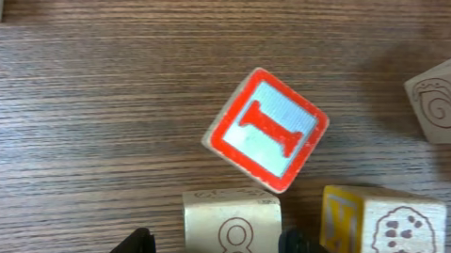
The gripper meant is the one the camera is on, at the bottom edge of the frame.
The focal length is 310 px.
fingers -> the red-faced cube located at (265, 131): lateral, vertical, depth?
Right by 1.4 cm, then up by 3.1 cm, then forward by 1.6 cm.

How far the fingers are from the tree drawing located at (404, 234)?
Approximately 6.1 cm.

